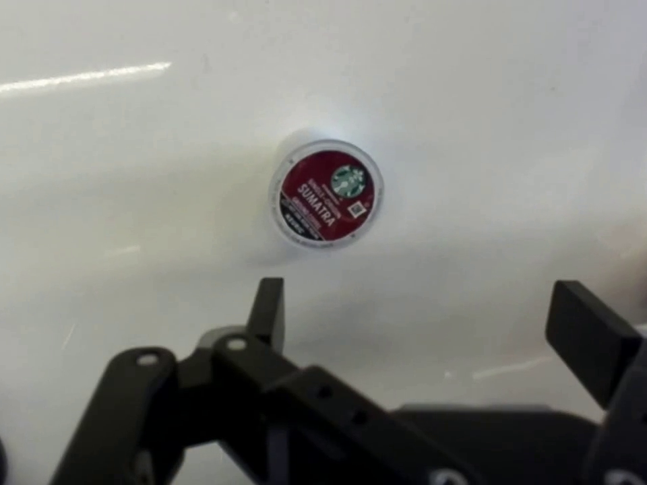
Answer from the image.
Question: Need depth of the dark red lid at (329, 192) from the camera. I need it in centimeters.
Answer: 20.4 cm

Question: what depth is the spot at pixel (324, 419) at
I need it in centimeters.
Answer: 8.4 cm

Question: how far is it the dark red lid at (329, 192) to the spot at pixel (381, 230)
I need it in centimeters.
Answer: 7.3 cm

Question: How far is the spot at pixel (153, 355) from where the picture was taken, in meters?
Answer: 0.108 m

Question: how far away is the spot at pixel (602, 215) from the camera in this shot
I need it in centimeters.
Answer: 28.8 cm

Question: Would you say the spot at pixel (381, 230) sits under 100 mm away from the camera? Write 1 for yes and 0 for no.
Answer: 0

